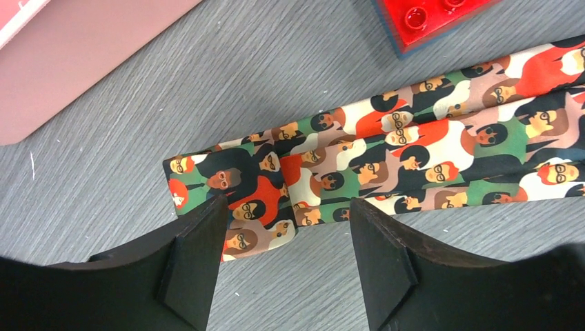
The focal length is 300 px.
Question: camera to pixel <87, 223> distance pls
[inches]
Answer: 10.1

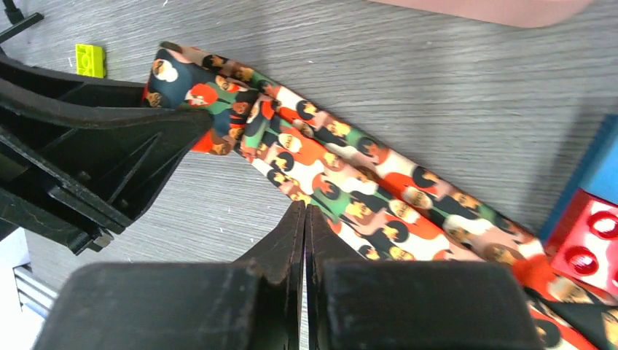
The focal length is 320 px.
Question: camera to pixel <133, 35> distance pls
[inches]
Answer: 11.5

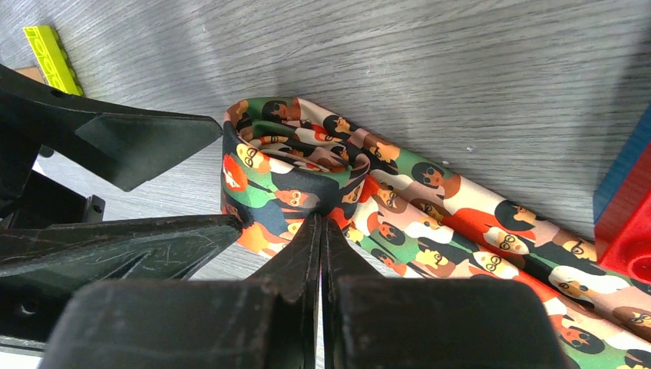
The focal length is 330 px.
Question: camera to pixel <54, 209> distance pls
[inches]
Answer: 7.0

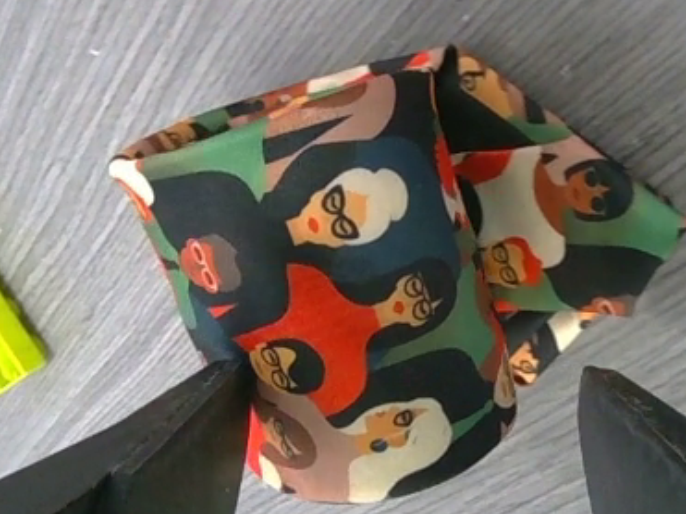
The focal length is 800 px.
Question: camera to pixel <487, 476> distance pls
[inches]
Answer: 8.0

